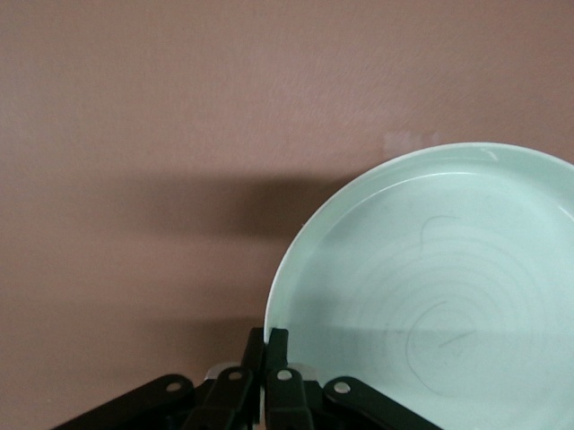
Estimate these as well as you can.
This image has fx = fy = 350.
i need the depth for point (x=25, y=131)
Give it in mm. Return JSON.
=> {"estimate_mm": 164}
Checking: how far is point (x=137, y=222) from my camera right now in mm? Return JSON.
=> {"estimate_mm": 168}
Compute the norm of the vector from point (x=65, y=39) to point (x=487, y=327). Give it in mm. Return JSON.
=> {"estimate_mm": 238}
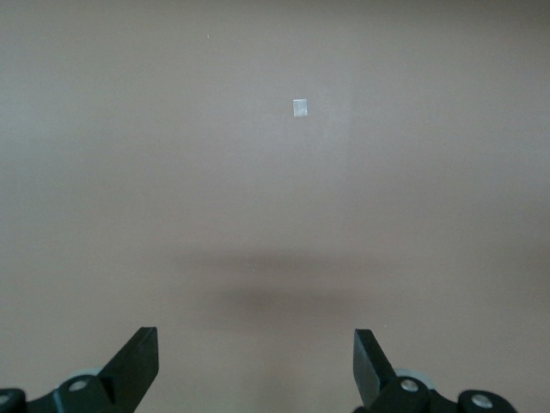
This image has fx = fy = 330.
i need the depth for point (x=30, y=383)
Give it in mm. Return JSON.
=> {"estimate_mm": 686}
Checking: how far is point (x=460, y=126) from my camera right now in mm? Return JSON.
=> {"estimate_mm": 588}
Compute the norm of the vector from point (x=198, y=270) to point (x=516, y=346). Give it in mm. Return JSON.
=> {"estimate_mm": 622}
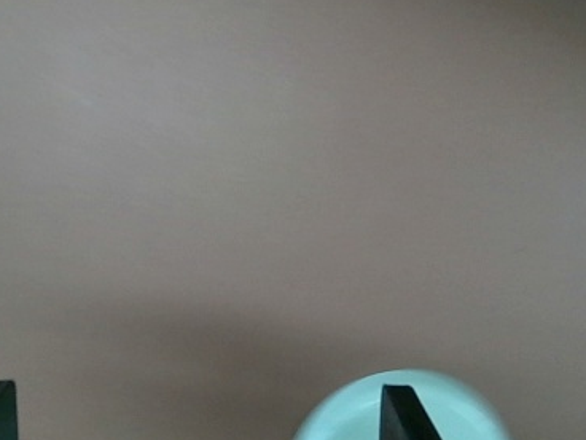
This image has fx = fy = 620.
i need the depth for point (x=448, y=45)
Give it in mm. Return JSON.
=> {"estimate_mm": 512}
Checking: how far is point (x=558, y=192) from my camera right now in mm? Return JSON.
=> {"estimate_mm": 532}
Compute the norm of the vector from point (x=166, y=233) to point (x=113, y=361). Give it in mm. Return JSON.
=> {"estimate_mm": 108}
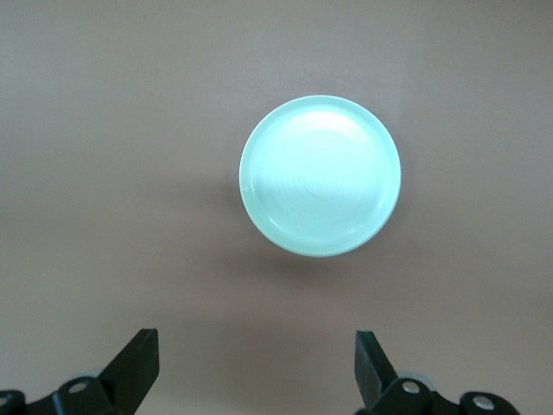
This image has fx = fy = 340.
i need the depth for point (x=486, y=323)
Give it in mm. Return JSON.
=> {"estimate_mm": 421}
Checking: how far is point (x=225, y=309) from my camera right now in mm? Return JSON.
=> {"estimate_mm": 443}
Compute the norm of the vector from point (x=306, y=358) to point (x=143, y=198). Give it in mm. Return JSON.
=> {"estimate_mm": 300}
